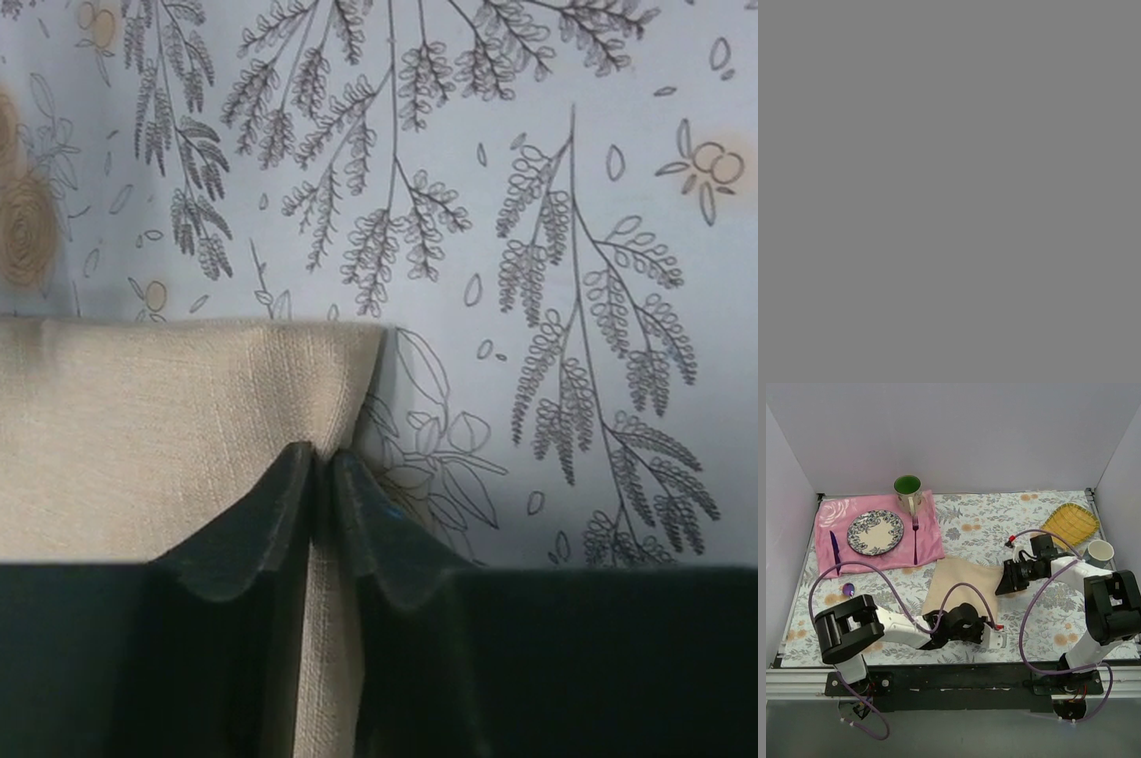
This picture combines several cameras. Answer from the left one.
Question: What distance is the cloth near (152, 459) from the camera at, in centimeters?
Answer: ~17.7 centimeters

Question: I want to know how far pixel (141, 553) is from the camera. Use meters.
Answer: ~0.181 meters

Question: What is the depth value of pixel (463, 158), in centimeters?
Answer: ~13.8 centimeters

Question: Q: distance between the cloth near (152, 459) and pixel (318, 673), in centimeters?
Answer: ~7.6 centimeters

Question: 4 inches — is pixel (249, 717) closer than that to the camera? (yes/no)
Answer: yes

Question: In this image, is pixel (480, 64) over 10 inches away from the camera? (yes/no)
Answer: no

